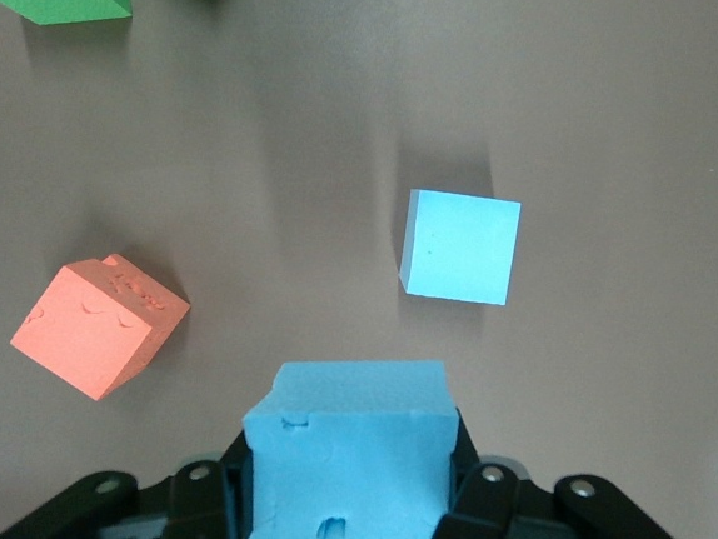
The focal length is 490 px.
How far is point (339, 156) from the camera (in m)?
0.330
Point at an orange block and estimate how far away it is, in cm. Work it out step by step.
Location: (103, 318)
Endpoints: (61, 378), (138, 269)
Apparent span = sqrt((138 - 61)^2 + (378 - 269)^2) = 133 px
Physical span ≈ 8.1 cm
Depth = focal length * physical span / apparent span = 490 * 8.1 / 133 = 29.8 cm
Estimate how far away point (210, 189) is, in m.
0.330
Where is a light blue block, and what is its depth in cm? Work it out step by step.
Location: (350, 440)
Endpoints: (254, 462), (449, 462)
Apparent span = 449 - 254 = 195 px
Physical span ≈ 5.2 cm
Depth = focal length * physical span / apparent span = 490 * 5.2 / 195 = 13.1 cm
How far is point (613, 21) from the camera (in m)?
0.323
